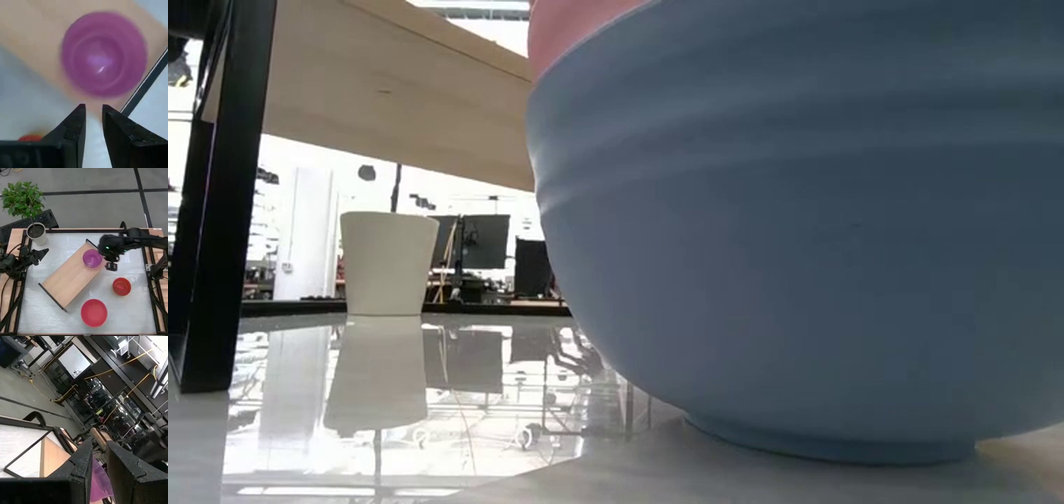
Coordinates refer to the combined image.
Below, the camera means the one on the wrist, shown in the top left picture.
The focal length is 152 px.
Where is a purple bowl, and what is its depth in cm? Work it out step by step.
Location: (104, 53)
Edge pixels: (61, 54), (147, 54)
Span in the image = 147 - 61 = 86 px
Real span ≈ 14.3 cm
Depth = focal length * real span / span in the image = 152 * 14.3 / 86 = 25.3 cm
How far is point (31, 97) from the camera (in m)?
0.384
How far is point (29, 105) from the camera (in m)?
0.384
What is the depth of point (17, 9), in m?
0.242
